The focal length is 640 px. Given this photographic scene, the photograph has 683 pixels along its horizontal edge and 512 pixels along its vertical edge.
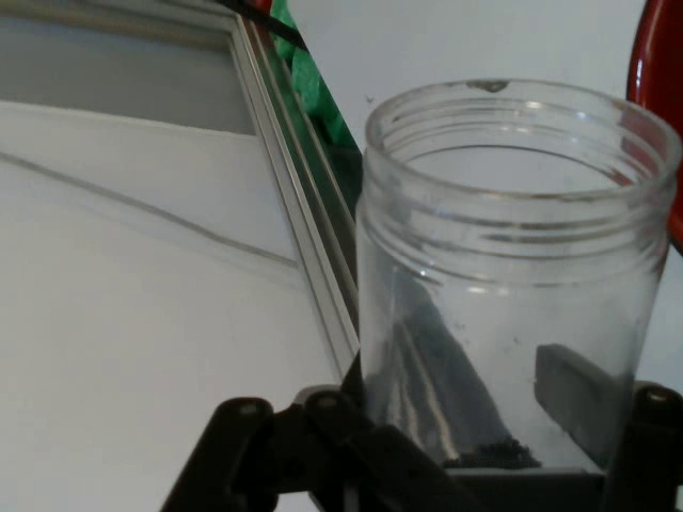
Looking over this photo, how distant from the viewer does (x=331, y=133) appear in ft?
2.78

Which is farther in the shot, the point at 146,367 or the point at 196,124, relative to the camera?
the point at 196,124

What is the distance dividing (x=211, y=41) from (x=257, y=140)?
270 mm

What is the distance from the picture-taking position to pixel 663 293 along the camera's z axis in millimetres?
281

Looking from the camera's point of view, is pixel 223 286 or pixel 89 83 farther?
pixel 89 83

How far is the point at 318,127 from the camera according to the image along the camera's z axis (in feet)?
2.78

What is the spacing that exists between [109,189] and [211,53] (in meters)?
0.41

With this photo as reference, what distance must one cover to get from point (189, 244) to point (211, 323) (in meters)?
0.11

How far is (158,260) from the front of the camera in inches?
26.86

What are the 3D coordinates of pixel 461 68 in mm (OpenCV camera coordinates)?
(80, -125, 431)

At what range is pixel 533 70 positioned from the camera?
0.37m

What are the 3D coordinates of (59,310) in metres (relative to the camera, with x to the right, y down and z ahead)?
(-0.259, 0.050, 0.598)

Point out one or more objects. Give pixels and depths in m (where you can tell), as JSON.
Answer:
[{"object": "red bowl", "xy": [655, 96], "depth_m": 0.226}, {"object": "jar", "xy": [511, 277]}]

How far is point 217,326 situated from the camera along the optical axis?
64.2cm

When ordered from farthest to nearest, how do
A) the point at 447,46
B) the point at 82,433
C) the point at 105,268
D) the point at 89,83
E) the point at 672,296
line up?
the point at 89,83 → the point at 105,268 → the point at 82,433 → the point at 447,46 → the point at 672,296

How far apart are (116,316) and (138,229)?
0.12m

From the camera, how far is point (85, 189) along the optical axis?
0.72 meters

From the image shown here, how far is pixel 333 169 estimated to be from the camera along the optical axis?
2.552 ft
